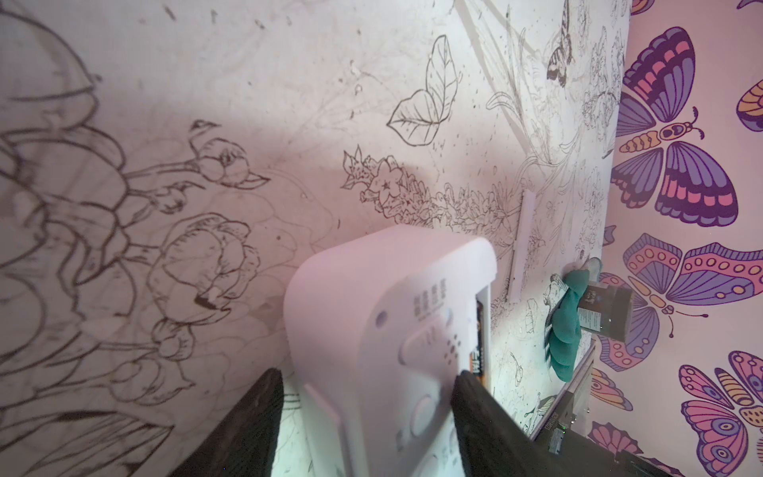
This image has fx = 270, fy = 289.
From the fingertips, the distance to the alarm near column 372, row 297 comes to 4.5 centimetres.
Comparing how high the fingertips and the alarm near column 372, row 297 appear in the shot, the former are lower.
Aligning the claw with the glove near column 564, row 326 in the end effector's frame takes 24.1 centimetres right and 15.5 centimetres down.
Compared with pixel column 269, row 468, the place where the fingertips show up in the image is higher.
